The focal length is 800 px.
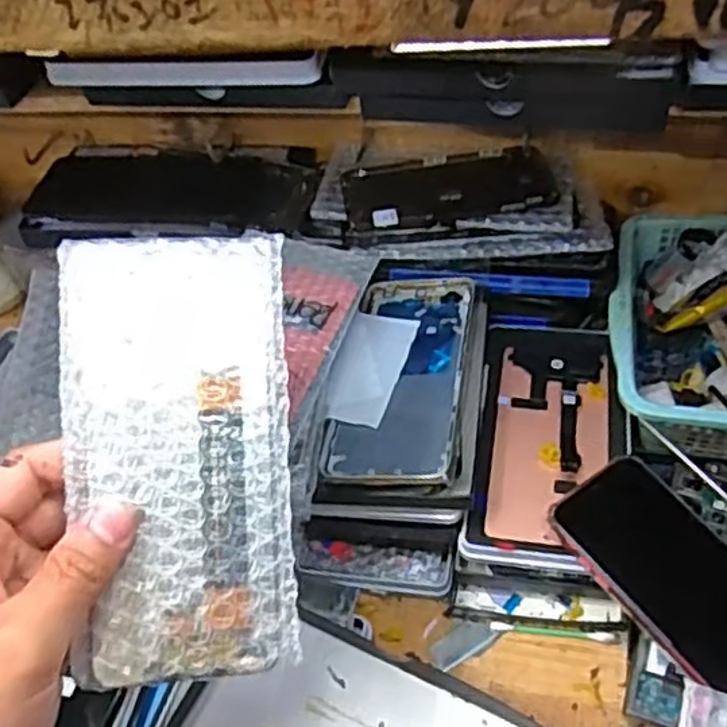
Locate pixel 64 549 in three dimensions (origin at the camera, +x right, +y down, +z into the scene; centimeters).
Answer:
(-11.0, 6.8, 29.9)

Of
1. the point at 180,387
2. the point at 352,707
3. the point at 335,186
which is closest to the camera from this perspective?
the point at 180,387

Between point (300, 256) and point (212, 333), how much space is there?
0.191 meters

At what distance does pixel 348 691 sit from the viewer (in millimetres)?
435

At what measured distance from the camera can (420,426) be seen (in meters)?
0.464

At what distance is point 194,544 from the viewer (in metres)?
0.321

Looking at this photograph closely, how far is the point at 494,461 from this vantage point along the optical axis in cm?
49.7

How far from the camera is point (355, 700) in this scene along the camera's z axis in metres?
0.432

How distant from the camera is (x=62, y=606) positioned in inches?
11.12

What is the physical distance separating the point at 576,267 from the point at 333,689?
30.8 cm

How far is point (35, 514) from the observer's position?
0.320 metres

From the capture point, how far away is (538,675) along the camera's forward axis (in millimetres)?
456

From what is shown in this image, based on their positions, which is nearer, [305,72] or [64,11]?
[64,11]

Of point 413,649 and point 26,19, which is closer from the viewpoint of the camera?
point 26,19

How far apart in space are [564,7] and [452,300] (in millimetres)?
371

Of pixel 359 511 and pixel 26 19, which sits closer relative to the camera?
pixel 26 19

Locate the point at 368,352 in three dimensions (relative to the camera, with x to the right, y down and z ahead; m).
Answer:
(0.004, -0.007, 0.513)

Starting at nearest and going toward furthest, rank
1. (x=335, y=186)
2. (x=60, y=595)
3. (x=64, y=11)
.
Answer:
(x=64, y=11) → (x=60, y=595) → (x=335, y=186)

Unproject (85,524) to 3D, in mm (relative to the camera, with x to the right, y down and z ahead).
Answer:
(-105, 61, 308)

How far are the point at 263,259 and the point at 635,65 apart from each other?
23.5cm

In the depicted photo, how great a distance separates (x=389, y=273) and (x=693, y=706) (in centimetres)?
33.4

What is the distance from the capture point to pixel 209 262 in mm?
330

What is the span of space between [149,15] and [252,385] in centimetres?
16.9
